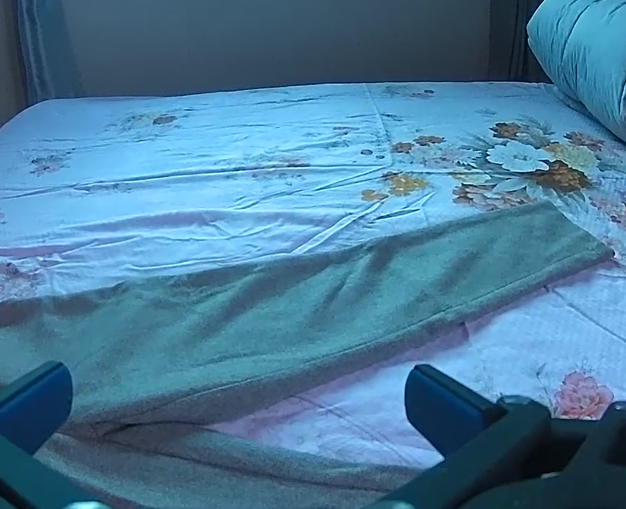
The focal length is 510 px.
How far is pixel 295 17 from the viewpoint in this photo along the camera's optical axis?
63.36 inches

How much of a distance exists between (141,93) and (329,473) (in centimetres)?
167.0

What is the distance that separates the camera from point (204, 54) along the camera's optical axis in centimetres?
164.8

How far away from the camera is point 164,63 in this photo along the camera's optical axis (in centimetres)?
165.6

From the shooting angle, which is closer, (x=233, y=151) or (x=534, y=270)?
(x=534, y=270)

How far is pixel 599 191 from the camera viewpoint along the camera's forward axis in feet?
2.37

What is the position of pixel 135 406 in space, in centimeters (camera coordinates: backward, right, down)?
(-37.0, -13.5, 11.9)

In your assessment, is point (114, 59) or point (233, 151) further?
point (114, 59)

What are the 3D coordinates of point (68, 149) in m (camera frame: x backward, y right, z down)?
(-1.004, -0.523, -0.227)

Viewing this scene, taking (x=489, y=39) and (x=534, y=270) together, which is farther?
(x=489, y=39)

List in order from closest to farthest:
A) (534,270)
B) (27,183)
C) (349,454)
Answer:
(349,454), (534,270), (27,183)

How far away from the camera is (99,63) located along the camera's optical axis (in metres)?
1.65

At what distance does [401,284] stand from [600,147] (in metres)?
0.64

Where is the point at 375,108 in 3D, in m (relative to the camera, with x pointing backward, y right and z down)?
(-1.092, 0.142, -0.315)

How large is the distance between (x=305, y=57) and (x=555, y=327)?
142.9 cm

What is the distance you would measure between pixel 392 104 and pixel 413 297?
71.7 centimetres

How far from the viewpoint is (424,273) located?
1.829ft

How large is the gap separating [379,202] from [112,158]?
53.4 centimetres

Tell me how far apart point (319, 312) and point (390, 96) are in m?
0.82

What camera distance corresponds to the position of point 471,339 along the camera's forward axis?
46.9 centimetres

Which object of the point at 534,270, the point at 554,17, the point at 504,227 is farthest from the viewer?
the point at 554,17

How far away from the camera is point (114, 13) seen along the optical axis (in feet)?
5.14

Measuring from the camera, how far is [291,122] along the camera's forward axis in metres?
1.04
